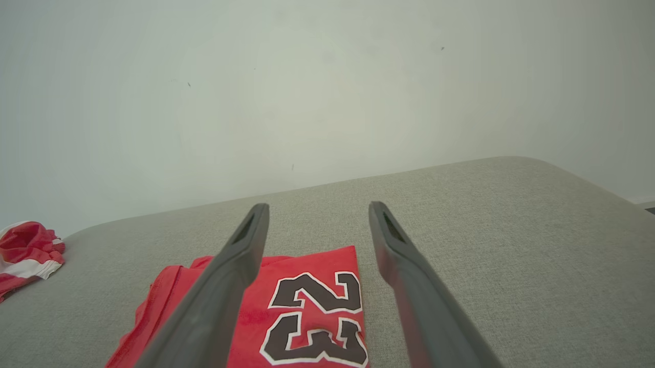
<question>In this picture, how far from the camera is the folded garment at <311, 306>?</question>
<answer>Around 0.21 m</answer>
<question>What's the range from the camera to the spot at <342, 89>?</question>
<answer>Around 0.57 m</answer>
<question>Need depth of the spot at <415, 110> from the camera.</question>
<answer>Around 0.57 m</answer>
<question>Roughly how far is the spot at <415, 110> from the folded garment at <311, 306> in the actual scene?</question>
<answer>Around 0.52 m</answer>
<question>The spot at <464, 29> vs the spot at <471, 301>: how much deeper into the scene is the first?</question>
<answer>Around 0.29 m</answer>
<question>How far would I have to move to get from the spot at <342, 89> to the spot at <471, 301> in a straight line?</question>
<answer>Around 0.50 m</answer>
